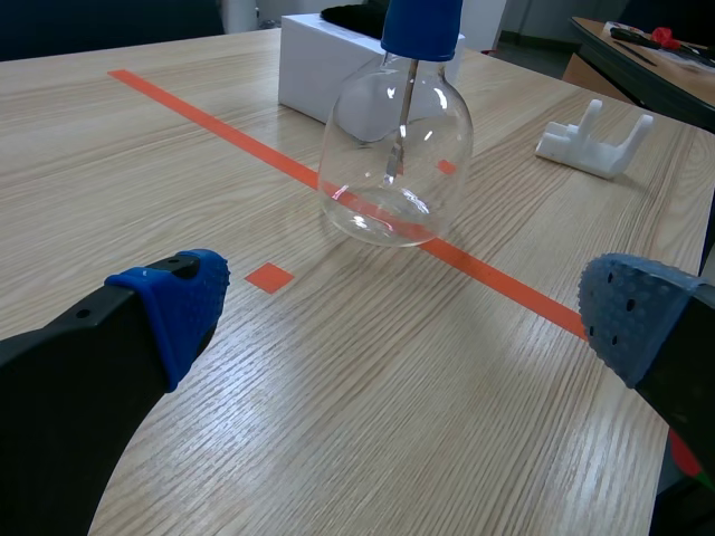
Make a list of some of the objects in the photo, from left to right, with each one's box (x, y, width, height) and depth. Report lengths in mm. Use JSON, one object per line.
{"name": "white box", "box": [278, 13, 187, 110], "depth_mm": 380}
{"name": "clear glass flask", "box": [318, 54, 155, 192], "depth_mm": 235}
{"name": "white plastic holder", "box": [536, 99, 118, 80], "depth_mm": 417}

